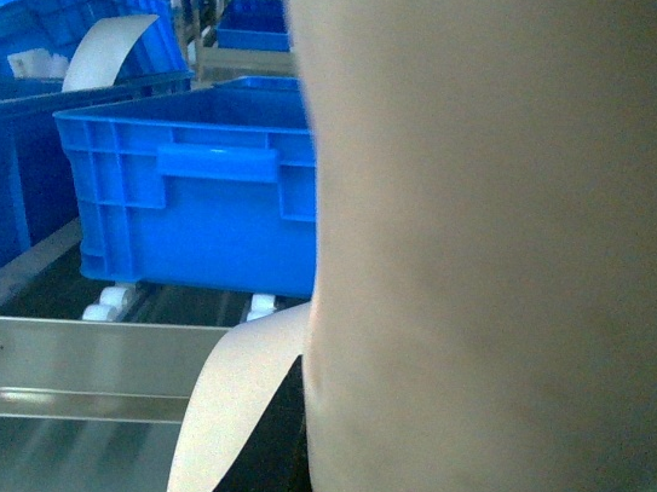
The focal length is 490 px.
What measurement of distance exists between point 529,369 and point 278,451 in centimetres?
3.8

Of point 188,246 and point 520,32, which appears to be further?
point 188,246

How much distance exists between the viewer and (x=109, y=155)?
42.6 cm

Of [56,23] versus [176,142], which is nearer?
[176,142]

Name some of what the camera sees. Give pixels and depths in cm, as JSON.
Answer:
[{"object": "pale beige plastic tray", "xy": [499, 226], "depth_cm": 4.6}]

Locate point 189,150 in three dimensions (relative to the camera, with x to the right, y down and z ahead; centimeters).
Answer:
(-11.3, -7.8, 40.1)

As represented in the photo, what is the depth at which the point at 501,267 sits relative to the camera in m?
0.047

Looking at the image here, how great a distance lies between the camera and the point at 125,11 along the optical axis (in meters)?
0.821

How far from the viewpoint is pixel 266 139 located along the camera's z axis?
0.383 meters

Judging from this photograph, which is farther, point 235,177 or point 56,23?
point 56,23

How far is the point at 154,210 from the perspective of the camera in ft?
1.447

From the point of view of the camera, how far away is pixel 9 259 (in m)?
0.467

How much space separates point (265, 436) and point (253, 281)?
1.251ft

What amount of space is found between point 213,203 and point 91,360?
16.1cm

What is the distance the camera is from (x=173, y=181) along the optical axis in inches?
16.72

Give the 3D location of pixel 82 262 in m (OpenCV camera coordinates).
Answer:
(-0.235, 0.016, 0.467)

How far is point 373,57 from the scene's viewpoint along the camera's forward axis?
4.7 cm

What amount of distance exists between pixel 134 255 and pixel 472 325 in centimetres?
45.3
